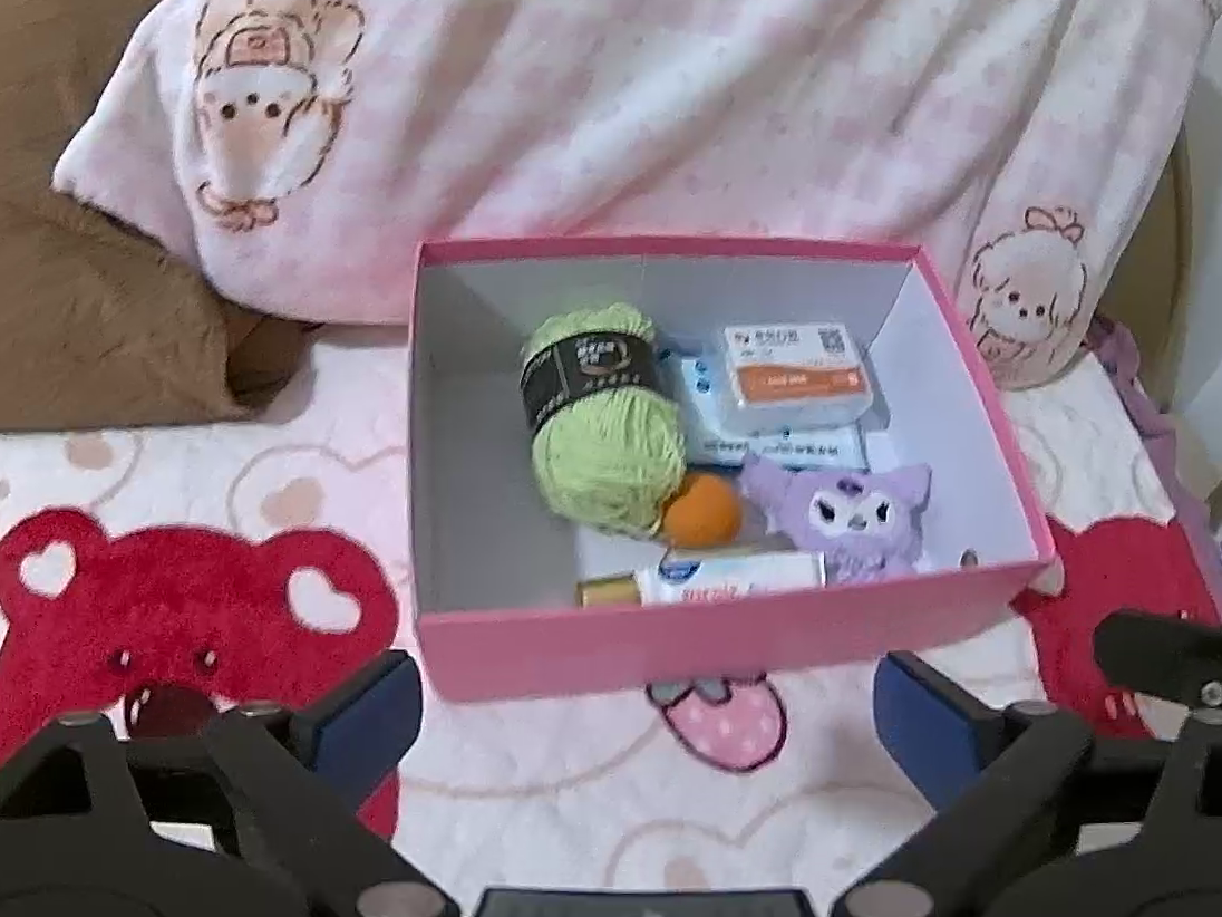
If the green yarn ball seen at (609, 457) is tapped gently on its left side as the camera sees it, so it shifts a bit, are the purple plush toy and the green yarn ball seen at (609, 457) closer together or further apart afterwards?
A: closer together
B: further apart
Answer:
A: closer together
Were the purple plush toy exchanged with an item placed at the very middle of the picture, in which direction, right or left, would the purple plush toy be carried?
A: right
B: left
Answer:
B: left
